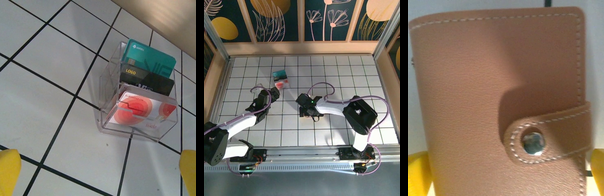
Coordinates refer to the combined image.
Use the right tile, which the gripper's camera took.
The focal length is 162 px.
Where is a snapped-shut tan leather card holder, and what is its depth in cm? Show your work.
Pixel: (492, 74)
Edges: (421, 110), (585, 99)
Size in the image = √((585 - 421)² + (110 - 99)²) = 164 px
Actual size ≈ 7.2 cm
Depth = focal length × actual size / size in the image = 162 × 7.2 / 164 = 7.1 cm
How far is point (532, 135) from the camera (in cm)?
6.9
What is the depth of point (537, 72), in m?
0.07
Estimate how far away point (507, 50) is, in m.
0.06
